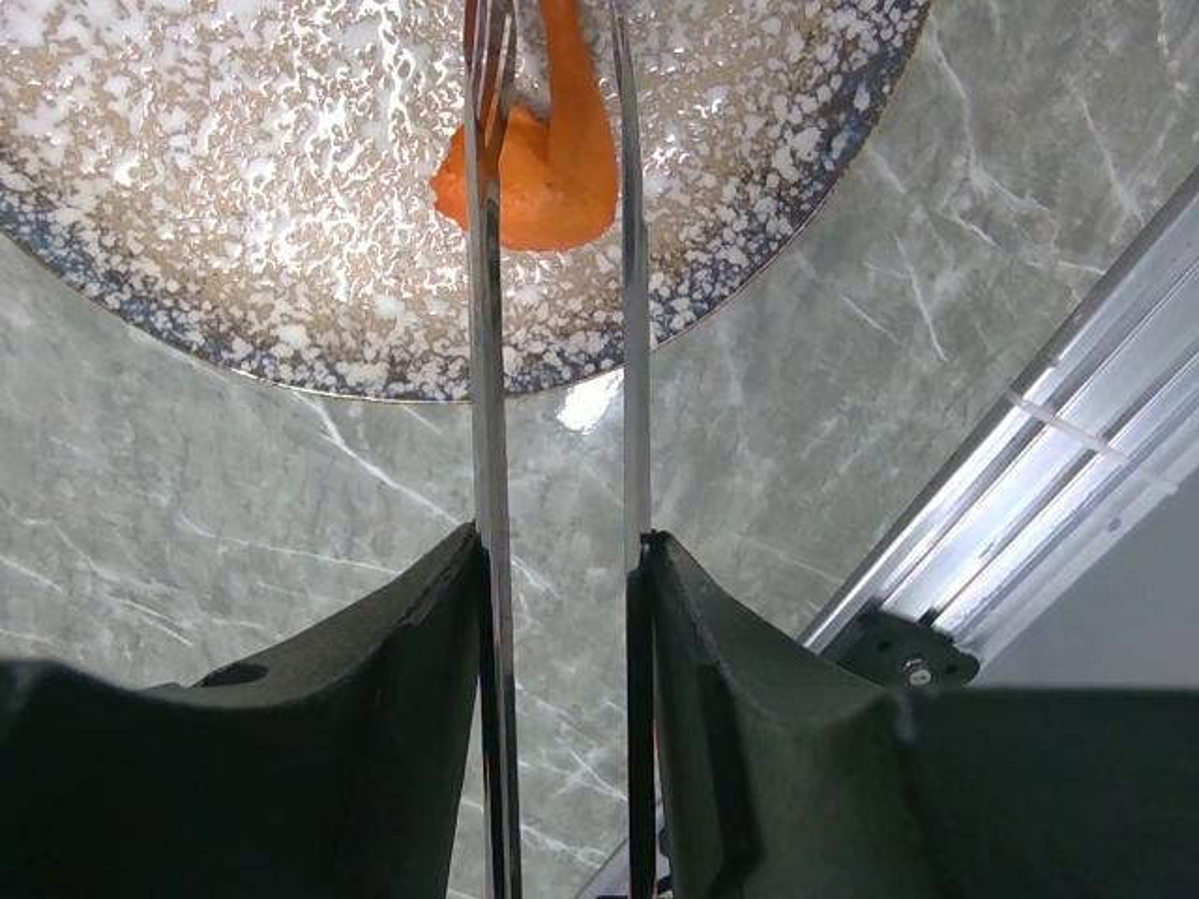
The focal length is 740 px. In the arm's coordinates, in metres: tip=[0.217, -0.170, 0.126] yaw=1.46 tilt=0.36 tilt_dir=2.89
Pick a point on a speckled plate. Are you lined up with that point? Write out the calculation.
Speckled plate: at (218, 163)
Going straight down, the gripper lands at: (566, 353)
Error right in the picture ≈ -0.099 m
Error up in the picture ≈ 0.056 m
Picture right, in the arm's axes = (cos(yaw), sin(yaw)) = (cos(1.46), sin(1.46)) = (0.111, 0.994)
Picture up, in the arm's axes = (-sin(yaw), cos(yaw)) = (-0.994, 0.111)
Move = error right × picture right + error up × picture up = -0.099 × (0.111, 0.994) + 0.056 × (-0.994, 0.111) = (-0.067, -0.092) m
Target = tip + move = (0.217, -0.170) + (-0.067, -0.092) = (0.150, -0.262) m
Length of the move = √((-0.067)² + (-0.092)²) = 0.114 m
Lined up (within 0.02 m)? 0.114 ≥ 0.02, so no
